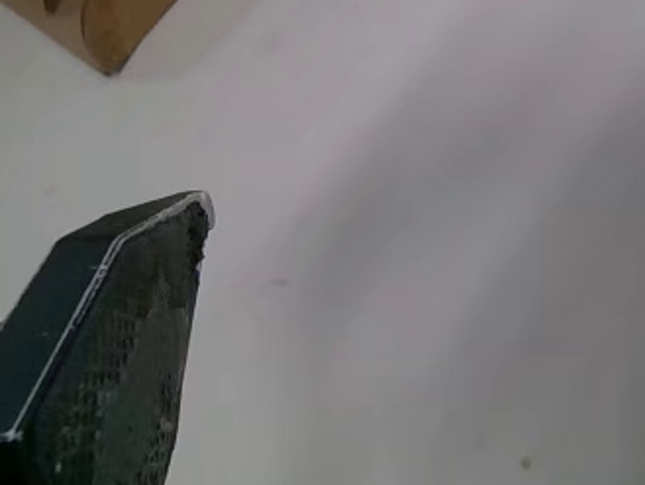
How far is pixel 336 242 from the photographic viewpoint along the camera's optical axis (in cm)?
15.8

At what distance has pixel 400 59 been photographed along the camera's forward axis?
0.17 m

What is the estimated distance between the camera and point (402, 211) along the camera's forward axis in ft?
0.51

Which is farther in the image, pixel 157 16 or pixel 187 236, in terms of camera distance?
pixel 157 16

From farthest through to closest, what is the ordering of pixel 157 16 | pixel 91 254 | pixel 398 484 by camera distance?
pixel 157 16, pixel 398 484, pixel 91 254

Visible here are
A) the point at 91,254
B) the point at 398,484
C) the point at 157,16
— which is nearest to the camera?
the point at 91,254

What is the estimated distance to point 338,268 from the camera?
156mm

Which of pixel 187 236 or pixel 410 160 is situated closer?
pixel 187 236

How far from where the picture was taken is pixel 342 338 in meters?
0.15

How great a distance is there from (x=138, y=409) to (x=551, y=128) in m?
0.10

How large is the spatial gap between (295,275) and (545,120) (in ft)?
0.20

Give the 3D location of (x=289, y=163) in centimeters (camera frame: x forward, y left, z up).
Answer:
(16.9, 0.7, 1.7)

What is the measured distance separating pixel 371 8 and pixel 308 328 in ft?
0.25

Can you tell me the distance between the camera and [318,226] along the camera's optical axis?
0.16 metres

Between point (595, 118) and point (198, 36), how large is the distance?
3.80 inches

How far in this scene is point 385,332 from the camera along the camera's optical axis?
0.486 feet

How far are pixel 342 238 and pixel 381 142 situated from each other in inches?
0.89

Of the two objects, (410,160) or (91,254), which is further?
(410,160)

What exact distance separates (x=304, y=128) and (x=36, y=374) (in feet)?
0.36

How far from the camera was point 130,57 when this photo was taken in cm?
19.3

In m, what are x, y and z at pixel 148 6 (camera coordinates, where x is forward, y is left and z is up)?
(0.190, 0.042, 0.057)

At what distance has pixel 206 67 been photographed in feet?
0.60

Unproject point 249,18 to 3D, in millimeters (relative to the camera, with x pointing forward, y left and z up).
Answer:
(185, 17, 54)
